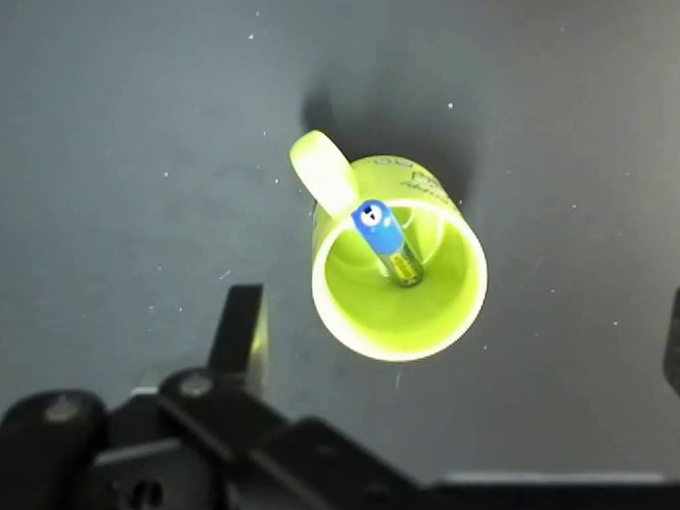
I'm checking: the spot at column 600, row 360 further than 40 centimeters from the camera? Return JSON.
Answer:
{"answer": true}
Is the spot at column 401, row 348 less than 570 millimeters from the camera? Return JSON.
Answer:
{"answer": true}
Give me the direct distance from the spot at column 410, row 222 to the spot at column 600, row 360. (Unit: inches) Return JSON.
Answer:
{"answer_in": 6.8}
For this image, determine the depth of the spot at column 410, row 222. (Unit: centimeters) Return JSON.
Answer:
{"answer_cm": 43.9}
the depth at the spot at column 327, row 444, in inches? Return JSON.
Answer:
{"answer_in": 3.7}
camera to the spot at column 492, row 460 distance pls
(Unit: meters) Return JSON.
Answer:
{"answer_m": 0.533}
